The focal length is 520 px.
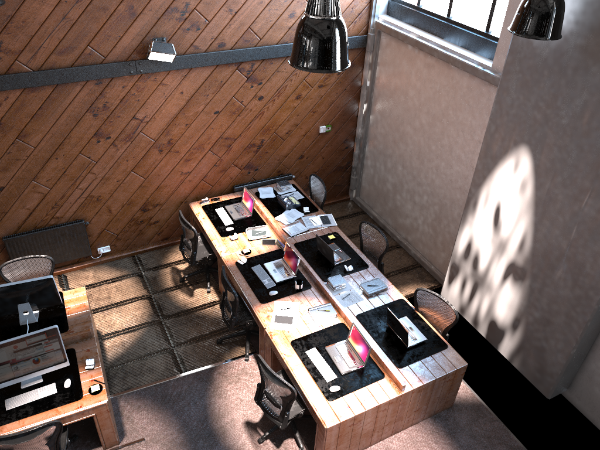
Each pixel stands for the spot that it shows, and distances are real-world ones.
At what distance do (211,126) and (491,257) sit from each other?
13.5 feet

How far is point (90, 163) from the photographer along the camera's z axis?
22.3 feet

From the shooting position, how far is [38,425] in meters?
4.35

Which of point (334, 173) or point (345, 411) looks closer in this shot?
point (345, 411)

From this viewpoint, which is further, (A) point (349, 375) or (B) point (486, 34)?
(B) point (486, 34)

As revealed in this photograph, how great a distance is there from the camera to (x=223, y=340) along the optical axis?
657cm

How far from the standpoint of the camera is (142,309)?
6.94 m

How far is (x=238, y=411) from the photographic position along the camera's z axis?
5742mm

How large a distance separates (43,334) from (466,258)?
4864mm

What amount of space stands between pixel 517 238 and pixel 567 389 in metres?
1.93

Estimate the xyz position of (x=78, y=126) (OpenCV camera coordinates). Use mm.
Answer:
(-2752, -1228, 6465)

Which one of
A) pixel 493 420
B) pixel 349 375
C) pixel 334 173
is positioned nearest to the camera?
pixel 349 375

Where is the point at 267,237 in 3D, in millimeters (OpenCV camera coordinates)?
(-445, 164, 7109)

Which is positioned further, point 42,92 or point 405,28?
point 405,28

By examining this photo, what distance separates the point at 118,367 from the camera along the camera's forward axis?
6.17 metres

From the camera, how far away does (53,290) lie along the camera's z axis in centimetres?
561

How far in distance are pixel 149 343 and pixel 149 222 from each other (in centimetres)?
198

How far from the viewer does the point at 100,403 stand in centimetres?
492

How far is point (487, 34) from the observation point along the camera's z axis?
6.16m

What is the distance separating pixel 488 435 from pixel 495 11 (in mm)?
4807

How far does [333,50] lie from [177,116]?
3.99 meters

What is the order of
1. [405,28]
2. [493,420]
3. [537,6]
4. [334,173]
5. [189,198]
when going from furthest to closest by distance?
[334,173] > [189,198] > [405,28] > [493,420] > [537,6]

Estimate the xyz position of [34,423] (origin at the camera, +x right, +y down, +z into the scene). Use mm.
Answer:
(-2412, 1800, 4716)
